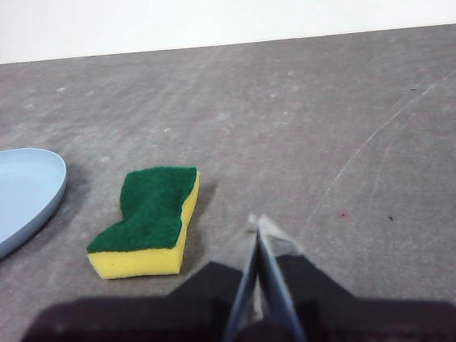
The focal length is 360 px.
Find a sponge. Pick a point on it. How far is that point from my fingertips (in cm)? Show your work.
Where the fingertips would meet: at (258, 227), depth ≈ 13.4 cm
Sponge: at (143, 245), depth ≈ 26.1 cm
Ahead = object depth − fingertip depth = 26.1 − 13.4 = 12.7 cm
Right of the fingertips ≈ -8.2 cm
Down from the fingertips ≈ 3.7 cm
Straight-line distance = √(ahead² + right² + down²) = √(12.7² + (-8.2)² + 3.7²) = 15.6 cm
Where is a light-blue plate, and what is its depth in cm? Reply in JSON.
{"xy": [31, 174], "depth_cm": 41.4}
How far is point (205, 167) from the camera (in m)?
0.392
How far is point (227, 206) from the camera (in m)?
0.333
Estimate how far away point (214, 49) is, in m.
0.769
